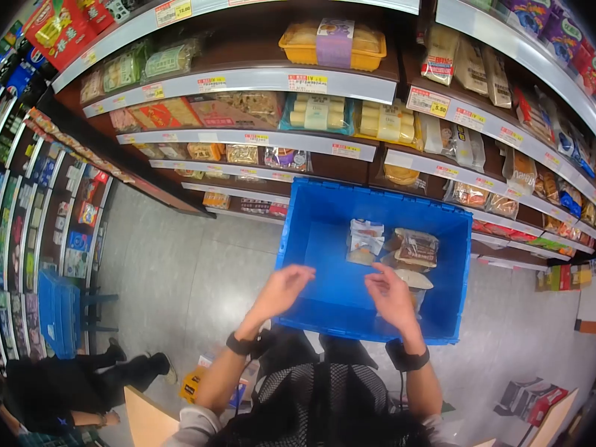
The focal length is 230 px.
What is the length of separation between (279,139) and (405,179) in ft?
1.325

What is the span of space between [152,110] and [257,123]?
311 mm

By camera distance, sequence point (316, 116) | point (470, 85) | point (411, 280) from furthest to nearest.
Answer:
1. point (411, 280)
2. point (316, 116)
3. point (470, 85)

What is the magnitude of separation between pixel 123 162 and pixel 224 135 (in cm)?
70.7

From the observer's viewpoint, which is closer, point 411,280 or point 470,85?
point 470,85

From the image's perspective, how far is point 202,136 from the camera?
564mm

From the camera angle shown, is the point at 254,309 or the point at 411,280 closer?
the point at 254,309

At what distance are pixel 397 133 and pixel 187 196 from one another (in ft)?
4.131

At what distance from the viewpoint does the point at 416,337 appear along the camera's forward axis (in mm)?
333

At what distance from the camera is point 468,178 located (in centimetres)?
46.0

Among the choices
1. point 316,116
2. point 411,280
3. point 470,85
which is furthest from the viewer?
point 411,280

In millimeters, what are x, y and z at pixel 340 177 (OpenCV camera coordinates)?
(132, -142, 686)

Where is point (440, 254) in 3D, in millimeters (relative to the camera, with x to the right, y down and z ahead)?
(544, 116, 744)

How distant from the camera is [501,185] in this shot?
43.0 centimetres

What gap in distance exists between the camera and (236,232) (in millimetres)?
1501

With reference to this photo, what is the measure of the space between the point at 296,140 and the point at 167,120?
1.221 ft

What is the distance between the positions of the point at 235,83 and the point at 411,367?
0.653m

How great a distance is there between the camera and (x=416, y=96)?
287mm

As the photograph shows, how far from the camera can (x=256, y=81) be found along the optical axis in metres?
0.386

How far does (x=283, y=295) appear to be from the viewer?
0.385 meters

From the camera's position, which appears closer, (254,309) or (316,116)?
(254,309)

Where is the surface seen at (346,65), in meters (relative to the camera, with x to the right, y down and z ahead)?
(0.074, -0.241, 0.282)

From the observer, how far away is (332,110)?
1.566ft
